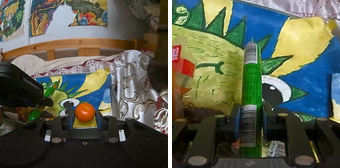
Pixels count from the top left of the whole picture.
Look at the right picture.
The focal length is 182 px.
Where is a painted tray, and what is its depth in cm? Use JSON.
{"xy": [301, 50], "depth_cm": 29.3}
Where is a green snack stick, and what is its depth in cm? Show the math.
Location: (251, 80)
Edge pixels: (241, 99), (261, 99)
Span in pixels = 261 - 241 = 20 px
Physical span ≈ 1.6 cm
Distance = focal length * physical span / span in pixels = 182 * 1.6 / 20 = 14.6 cm
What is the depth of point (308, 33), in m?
0.303
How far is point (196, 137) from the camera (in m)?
0.074
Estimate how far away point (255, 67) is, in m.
0.167
